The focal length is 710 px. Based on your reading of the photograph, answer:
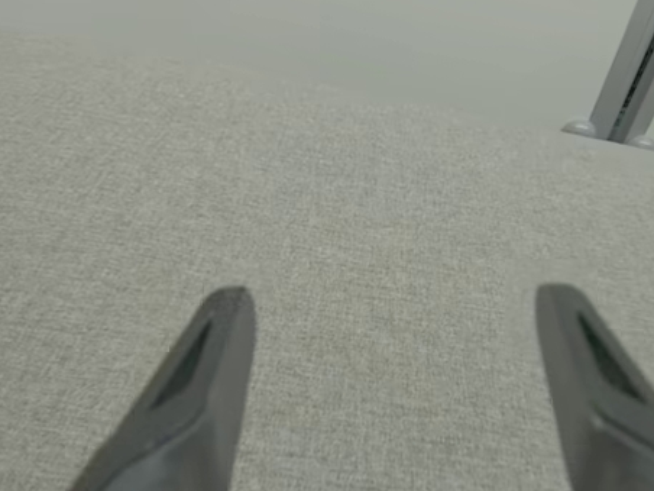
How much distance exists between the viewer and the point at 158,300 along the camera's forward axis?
0.751ft

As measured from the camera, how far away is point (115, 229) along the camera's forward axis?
0.255m

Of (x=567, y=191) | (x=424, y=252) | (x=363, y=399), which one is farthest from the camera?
(x=567, y=191)

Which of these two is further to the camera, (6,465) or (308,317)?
(308,317)

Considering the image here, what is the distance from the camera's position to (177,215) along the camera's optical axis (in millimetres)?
267

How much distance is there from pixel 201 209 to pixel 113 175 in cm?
3.9

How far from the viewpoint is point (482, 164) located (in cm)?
33.5

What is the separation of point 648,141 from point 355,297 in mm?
602

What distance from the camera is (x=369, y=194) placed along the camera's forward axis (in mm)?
296

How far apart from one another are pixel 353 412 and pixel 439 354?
3.7 centimetres

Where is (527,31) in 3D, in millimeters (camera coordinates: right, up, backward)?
(193, 208, -674)

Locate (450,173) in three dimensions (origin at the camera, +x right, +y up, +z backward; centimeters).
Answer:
(5.5, 3.3, -32.1)

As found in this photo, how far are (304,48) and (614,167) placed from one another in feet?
1.396

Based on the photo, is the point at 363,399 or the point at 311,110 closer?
the point at 363,399

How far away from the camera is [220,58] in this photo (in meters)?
0.732

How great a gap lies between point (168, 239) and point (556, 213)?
16.2 cm

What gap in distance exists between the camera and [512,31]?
676 mm

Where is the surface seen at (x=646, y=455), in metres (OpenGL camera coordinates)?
(0.032, -0.022, -0.071)

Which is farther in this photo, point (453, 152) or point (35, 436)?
point (453, 152)

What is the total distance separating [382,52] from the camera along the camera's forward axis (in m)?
0.706

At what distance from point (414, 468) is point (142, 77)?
26.1 cm

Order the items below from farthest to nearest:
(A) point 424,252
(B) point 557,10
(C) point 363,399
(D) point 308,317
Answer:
1. (B) point 557,10
2. (A) point 424,252
3. (D) point 308,317
4. (C) point 363,399

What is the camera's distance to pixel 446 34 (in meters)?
0.686
